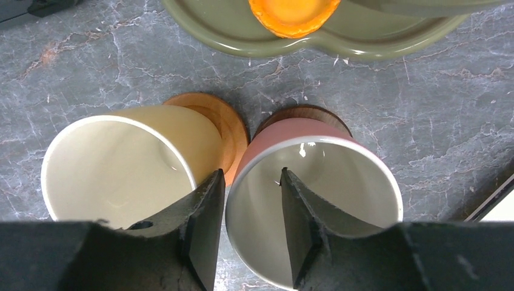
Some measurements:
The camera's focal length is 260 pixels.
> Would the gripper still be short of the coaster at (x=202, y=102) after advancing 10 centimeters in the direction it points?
no
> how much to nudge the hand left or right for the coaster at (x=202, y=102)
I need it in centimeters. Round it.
left by 4 centimeters
